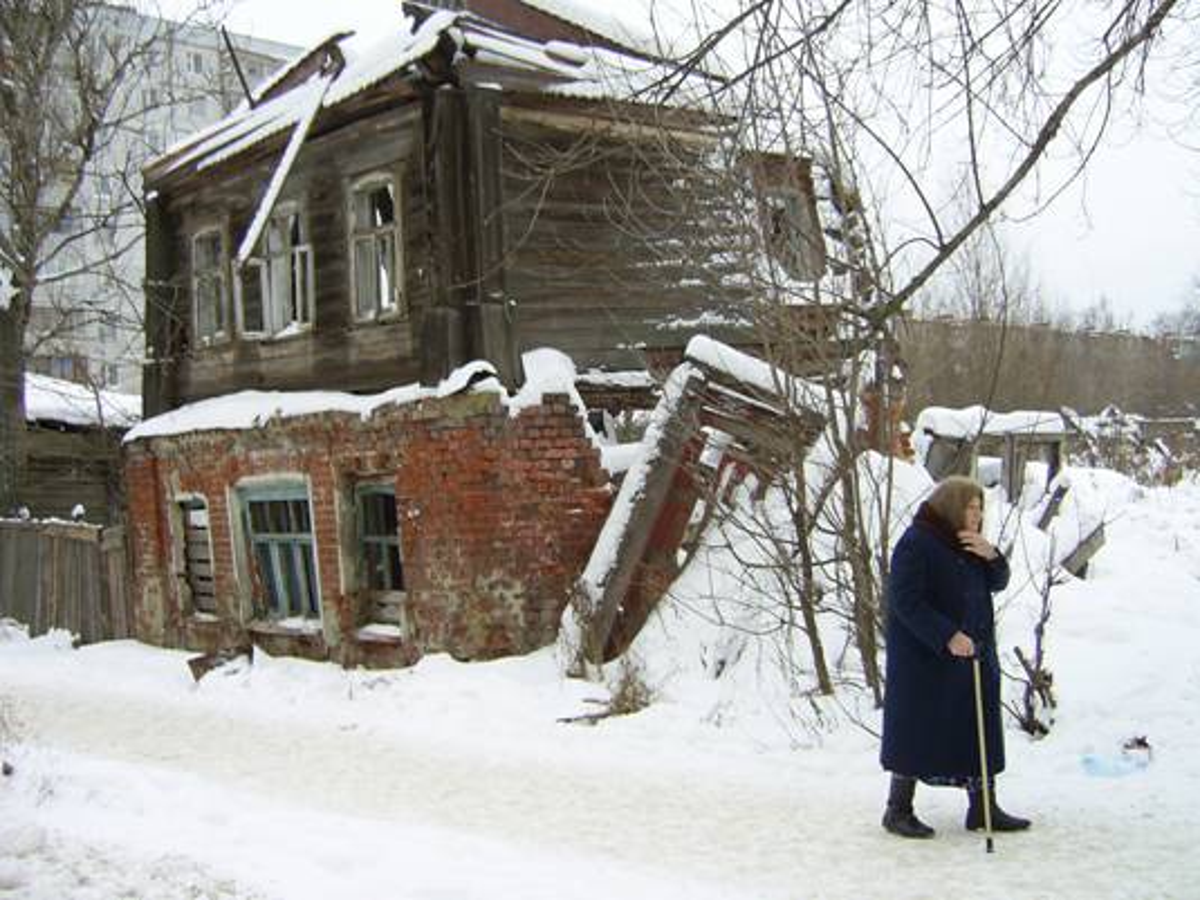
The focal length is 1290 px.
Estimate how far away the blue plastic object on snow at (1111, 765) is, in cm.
709.4
